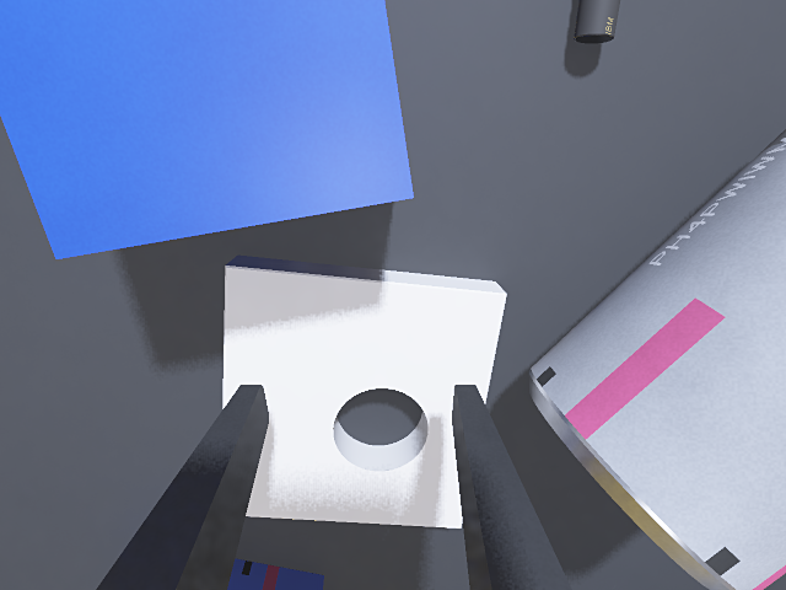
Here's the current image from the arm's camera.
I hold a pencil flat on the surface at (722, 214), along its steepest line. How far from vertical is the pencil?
4 deg
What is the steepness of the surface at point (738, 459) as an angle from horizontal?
24 deg
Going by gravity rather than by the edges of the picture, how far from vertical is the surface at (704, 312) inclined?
26 deg
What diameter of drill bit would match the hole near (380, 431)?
31 millimetres
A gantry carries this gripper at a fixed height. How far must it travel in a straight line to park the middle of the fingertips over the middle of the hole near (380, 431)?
24 millimetres
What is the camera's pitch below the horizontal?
73 deg
